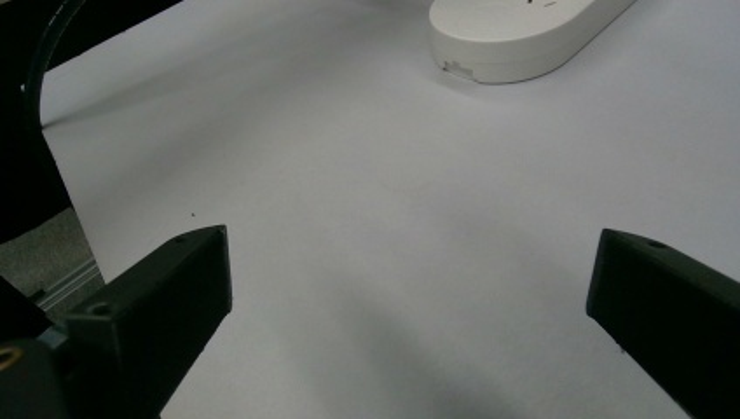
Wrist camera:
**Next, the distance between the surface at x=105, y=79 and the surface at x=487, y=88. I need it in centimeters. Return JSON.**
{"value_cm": 39.9}

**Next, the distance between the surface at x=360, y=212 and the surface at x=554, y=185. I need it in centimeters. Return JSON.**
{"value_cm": 9.9}

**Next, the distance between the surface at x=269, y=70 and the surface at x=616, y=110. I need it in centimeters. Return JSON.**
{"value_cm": 26.1}

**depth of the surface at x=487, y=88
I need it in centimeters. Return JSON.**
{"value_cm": 24.2}

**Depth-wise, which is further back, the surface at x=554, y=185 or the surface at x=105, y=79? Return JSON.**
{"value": "surface at x=105, y=79"}

